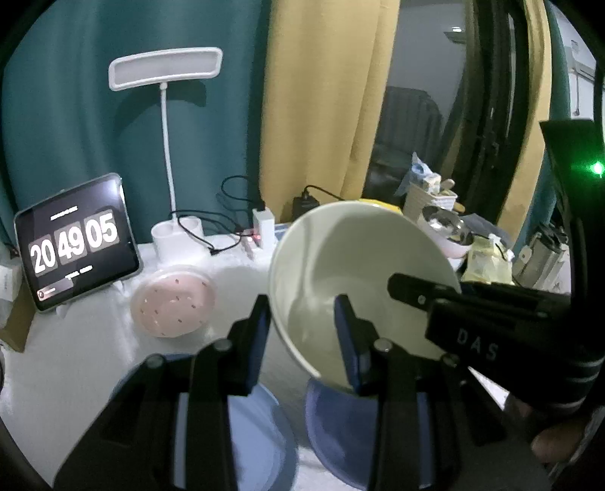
Q: I'd like the distance from the camera to the spot at pixel [357, 423].
Options: 7.3in | 15.7in
A: 7.3in
Q: I'd like the distance from the camera to the spot at pixel [328, 103].
Options: 26.1in | 13.0in
A: 13.0in
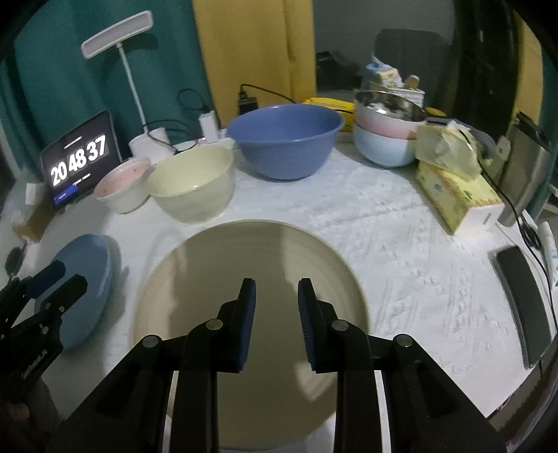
Q: I'd like the distance from the camera to the spot at pixel [285, 136].
Options: 53.4in | 33.9in | 21.5in | 13.6in
A: 13.6in
Q: I'd like the distance from the camera to the spot at pixel [232, 103].
Options: 15.7in | 9.8in
A: 15.7in
